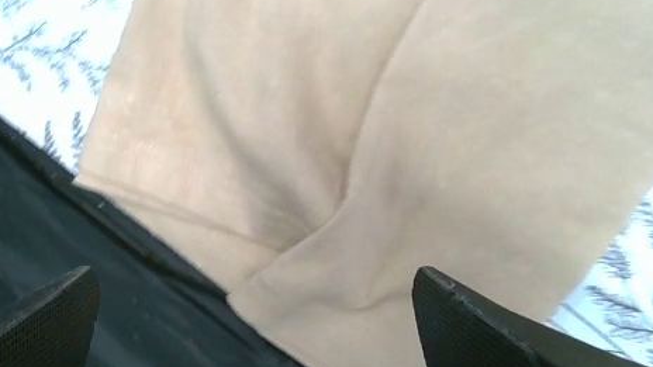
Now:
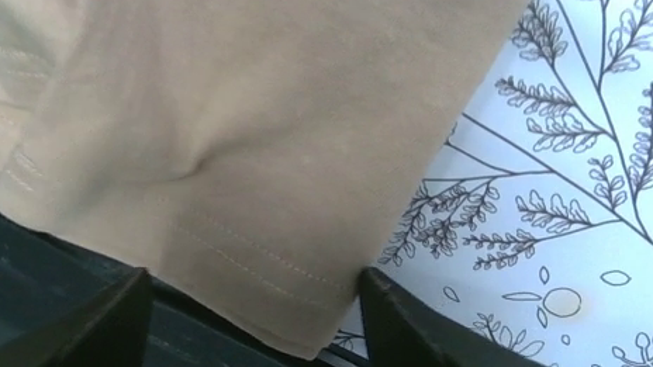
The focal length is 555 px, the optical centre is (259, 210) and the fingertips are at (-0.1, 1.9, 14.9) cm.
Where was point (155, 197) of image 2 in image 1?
[338, 319]
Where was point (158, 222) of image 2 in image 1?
[334, 337]
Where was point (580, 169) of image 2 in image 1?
[641, 354]
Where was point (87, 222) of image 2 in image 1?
[286, 327]
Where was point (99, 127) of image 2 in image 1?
[324, 267]
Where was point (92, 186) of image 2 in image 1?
[301, 303]
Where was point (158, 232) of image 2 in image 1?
[332, 343]
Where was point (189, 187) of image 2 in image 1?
[363, 316]
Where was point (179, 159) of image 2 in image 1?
[362, 297]
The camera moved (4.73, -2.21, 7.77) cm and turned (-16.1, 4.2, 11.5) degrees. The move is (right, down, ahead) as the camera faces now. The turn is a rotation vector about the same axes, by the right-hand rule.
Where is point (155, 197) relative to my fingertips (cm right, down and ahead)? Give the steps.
Same point in image 1: (338, 319)
Lens distortion: small
With the camera's turn undone = (338, 319) rotated by (16.1, -4.2, -11.5) degrees = (300, 149)
Parallax in x = 300 - 155 = 145 px
Pixels from centre = 300 - 259 = 41 px
Depth = (focal length * move right - pixels from centre * move ahead) / parallax = (555 * 4.73 - 41 * 7.77) / 145 = (2625.15 - 318.57) / 145 = 2306.58 / 145 = 15.9 cm
Right of the camera = (x - centre x) * depth / focal length = (155 - 259) * 15.9 / 555 = -3.0 cm
Down from the camera = (y - centre y) * depth / focal length = (197 - 210) * 15.9 / 555 = -0.4 cm
Offset = (right, down, depth) - fingertips = (-3.0, -0.4, 15.9) - (-0.1, 1.9, 14.9) = (-2.9, -2.3, 1.0) cm
Between the fingers? no
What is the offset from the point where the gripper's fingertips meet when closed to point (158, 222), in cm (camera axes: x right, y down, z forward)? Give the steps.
Same point in image 1: (334, 337)
Lens distortion: small
With the camera's turn undone = (334, 337) rotated by (16.1, -4.2, -11.5) degrees = (299, 167)
Parallax in x = 299 - 158 = 141 px
Pixels from centre = 299 - 259 = 40 px
Depth = (focal length * move right - pixels from centre * move ahead) / parallax = (555 * 4.73 - 40 * 7.77) / 141 = (2625.15 - 310.8) / 141 = 2314.35 / 141 = 16.4 cm
Right of the camera = (x - centre x) * depth / focal length = (158 - 259) * 16.4 / 555 = -3.0 cm
Down from the camera = (y - centre y) * depth / focal length = (222 - 210) * 16.4 / 555 = 0.4 cm
Offset = (right, down, depth) - fingertips = (-3.0, 0.4, 16.4) - (-0.1, 1.9, 14.9) = (-2.9, -1.5, 1.5) cm
Between the fingers? no
